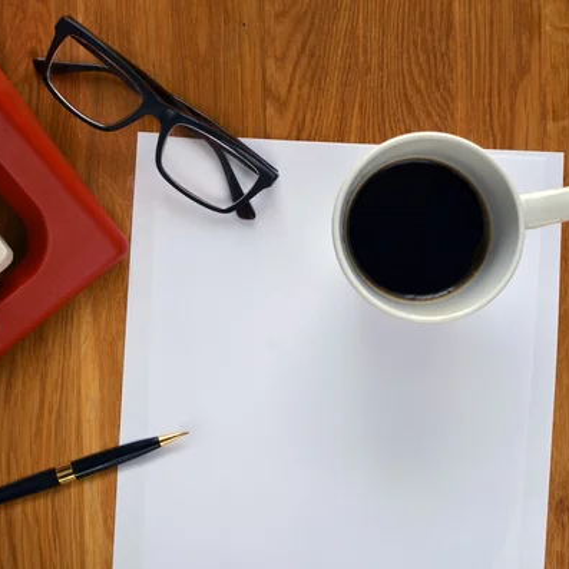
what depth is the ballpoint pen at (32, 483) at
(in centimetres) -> Depth: 53 centimetres.
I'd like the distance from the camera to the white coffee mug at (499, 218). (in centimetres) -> The camera is 48 centimetres from the white coffee mug at (499, 218).
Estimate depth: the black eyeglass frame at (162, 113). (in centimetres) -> That's 52 centimetres.
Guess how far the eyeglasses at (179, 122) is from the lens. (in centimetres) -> About 52 centimetres from the camera.
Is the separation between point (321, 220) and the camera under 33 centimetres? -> No
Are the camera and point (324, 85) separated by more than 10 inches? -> Yes
